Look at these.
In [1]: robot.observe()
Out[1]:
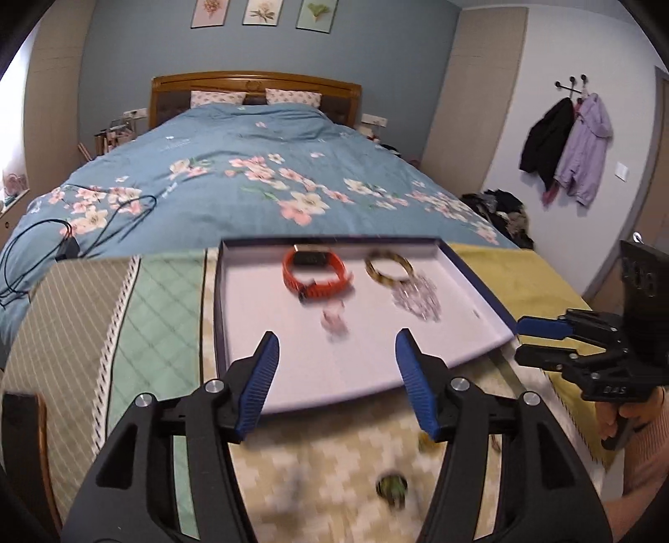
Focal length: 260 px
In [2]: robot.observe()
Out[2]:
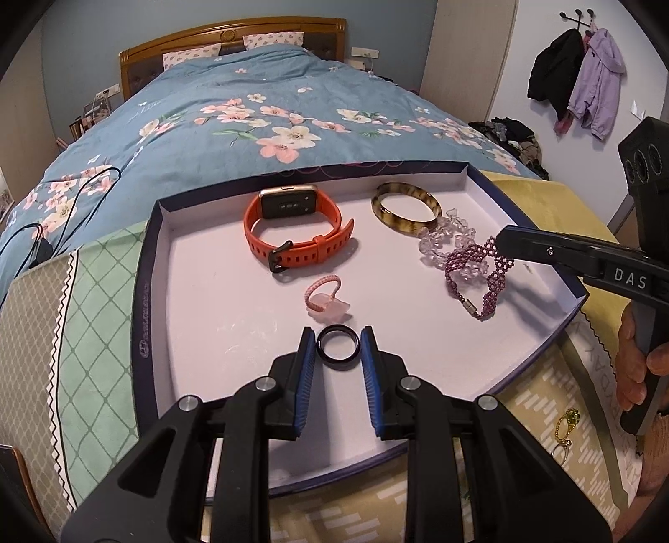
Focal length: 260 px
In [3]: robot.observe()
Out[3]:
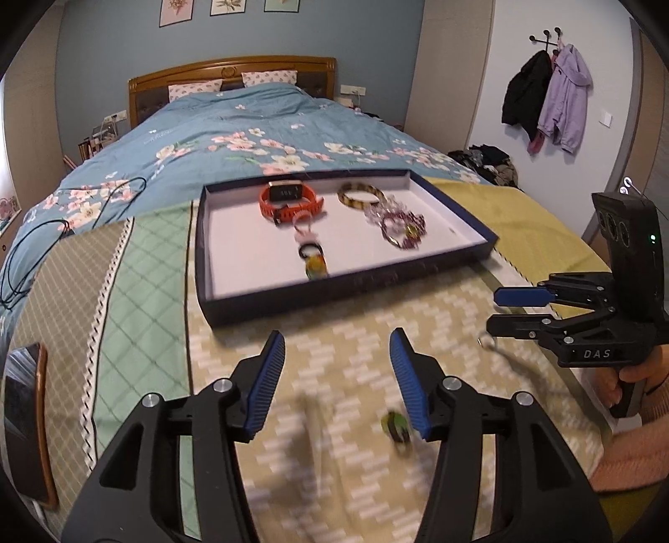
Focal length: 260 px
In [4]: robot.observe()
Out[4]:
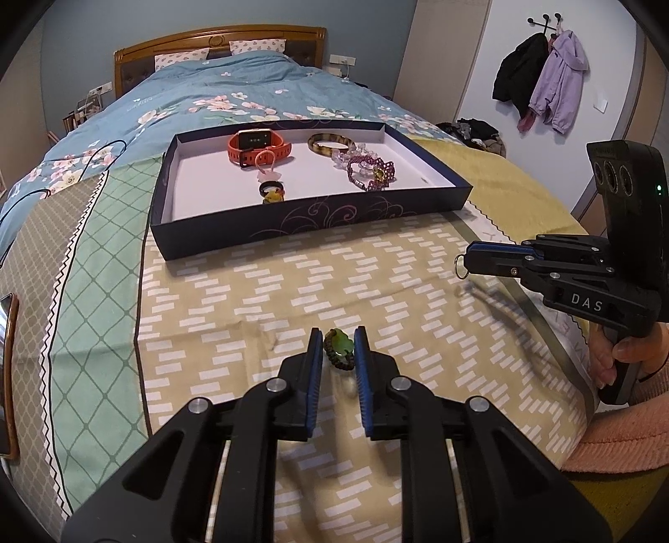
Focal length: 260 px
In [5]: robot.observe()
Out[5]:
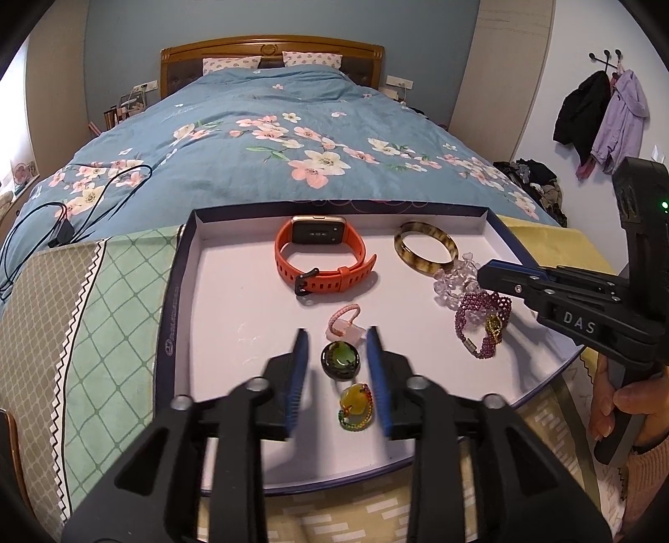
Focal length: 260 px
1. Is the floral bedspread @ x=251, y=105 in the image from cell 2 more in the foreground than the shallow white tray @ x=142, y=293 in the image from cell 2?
No.
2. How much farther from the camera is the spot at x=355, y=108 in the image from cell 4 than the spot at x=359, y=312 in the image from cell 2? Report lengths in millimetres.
713 mm.
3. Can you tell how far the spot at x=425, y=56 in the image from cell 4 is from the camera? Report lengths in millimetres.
1647 mm.
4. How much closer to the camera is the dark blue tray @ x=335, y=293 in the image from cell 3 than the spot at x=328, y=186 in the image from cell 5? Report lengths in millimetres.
213 mm.
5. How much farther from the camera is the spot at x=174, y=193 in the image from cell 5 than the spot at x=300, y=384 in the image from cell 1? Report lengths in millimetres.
149 mm.
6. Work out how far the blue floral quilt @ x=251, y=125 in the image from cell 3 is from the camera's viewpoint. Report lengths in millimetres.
836 mm.
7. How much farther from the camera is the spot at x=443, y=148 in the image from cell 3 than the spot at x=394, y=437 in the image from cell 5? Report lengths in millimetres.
1929 mm.
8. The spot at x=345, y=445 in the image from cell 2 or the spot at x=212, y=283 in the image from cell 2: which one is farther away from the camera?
The spot at x=212, y=283 in the image from cell 2.
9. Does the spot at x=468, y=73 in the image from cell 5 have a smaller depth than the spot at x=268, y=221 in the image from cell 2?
No.
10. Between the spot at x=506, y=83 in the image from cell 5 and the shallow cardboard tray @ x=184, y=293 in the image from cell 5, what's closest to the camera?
The shallow cardboard tray @ x=184, y=293 in the image from cell 5.
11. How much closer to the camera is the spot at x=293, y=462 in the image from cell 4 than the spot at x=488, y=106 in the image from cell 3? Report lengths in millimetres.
1320 mm.
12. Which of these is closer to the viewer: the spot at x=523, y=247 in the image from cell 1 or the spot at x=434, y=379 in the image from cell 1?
The spot at x=434, y=379 in the image from cell 1.
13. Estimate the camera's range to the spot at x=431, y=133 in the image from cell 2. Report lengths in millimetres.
617 mm.
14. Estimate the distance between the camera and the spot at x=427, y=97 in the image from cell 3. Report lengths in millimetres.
1960 mm.
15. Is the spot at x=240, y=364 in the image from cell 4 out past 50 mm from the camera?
Yes.
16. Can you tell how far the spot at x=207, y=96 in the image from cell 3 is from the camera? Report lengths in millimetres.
1363 mm.
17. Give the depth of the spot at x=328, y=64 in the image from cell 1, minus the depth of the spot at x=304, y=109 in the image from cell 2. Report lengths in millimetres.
1049 mm.
